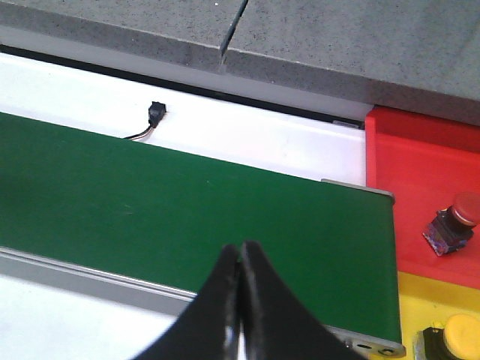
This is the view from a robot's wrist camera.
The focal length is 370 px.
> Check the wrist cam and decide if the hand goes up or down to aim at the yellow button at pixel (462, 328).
Down.
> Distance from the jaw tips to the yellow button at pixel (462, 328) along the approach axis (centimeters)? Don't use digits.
Fourteen centimetres.
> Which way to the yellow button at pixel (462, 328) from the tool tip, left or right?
Right.
